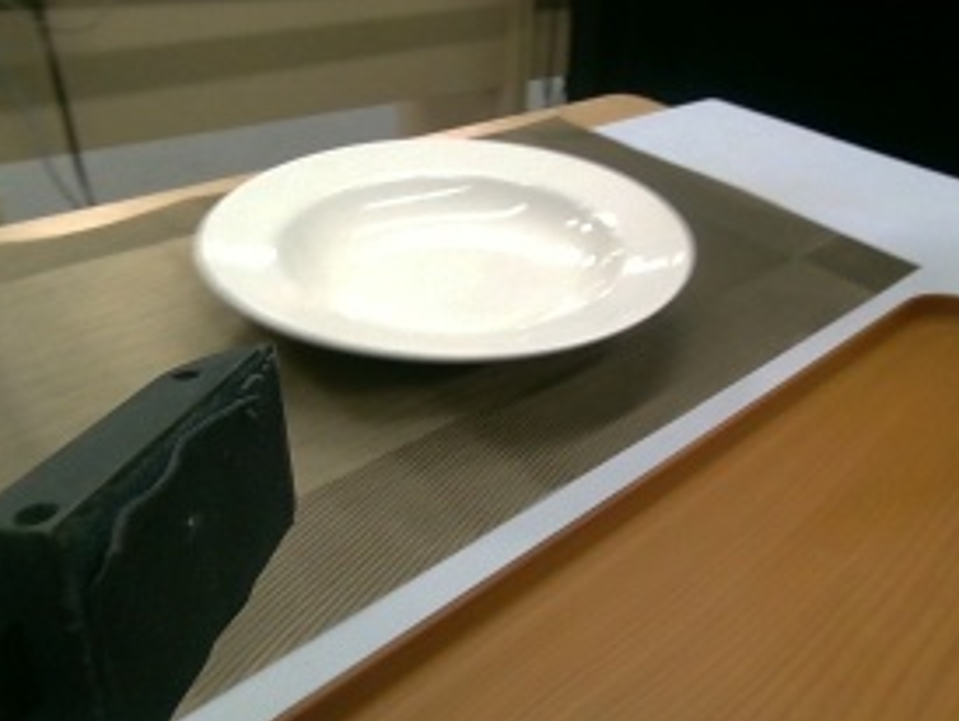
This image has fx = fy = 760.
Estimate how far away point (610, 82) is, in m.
1.617
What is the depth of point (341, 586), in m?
0.222
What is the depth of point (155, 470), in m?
0.067
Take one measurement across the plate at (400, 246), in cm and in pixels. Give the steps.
Physical size ≈ 20.8 cm
Edges: (197, 248), (691, 248)
Apparent size = 691 - 197 = 494 px
